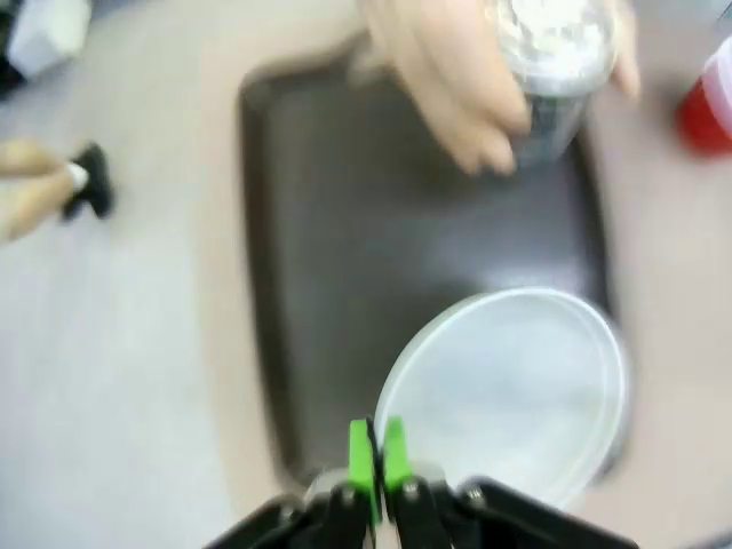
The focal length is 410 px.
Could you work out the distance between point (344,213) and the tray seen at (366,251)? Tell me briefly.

Straight line: 3.4 cm.

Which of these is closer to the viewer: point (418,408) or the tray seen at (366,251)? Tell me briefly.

Point (418,408), it seems.

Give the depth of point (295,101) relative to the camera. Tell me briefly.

Looks like 31.9 cm.

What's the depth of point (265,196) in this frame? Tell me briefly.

Approximately 32.5 cm.

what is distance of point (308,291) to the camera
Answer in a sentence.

That's 32.0 cm.

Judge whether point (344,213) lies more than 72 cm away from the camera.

No.

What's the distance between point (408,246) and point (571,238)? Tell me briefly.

About 13.1 cm, straight-line.

